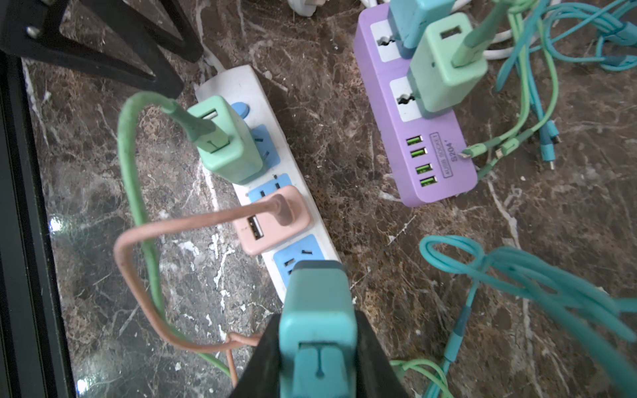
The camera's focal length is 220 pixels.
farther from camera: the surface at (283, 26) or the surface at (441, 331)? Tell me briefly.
The surface at (283, 26), I'd say.
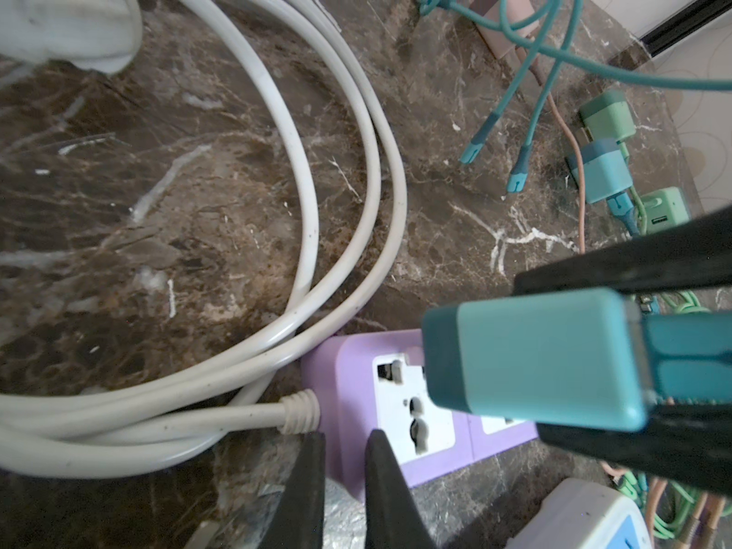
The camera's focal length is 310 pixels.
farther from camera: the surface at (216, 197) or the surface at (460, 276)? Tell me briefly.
The surface at (460, 276), I'd say.
